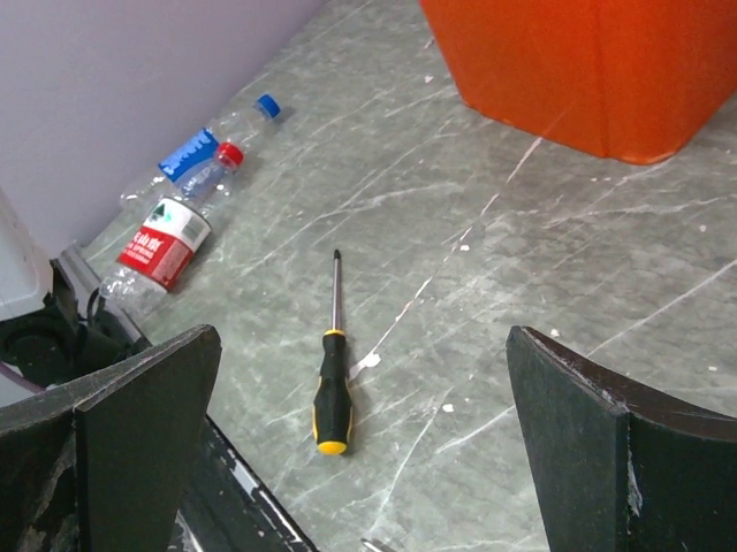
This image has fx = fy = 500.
What's the spatial distance between point 58,105 and the grey counter @ 576,253?
65.3 cm
Give me the depth of the screwdriver @ 332,385.
38.6 cm
What's farther from the viewpoint: the wall @ 91,69 or the grey counter @ 576,253?
The wall
Estimate depth: point 43,435.
7.5 cm
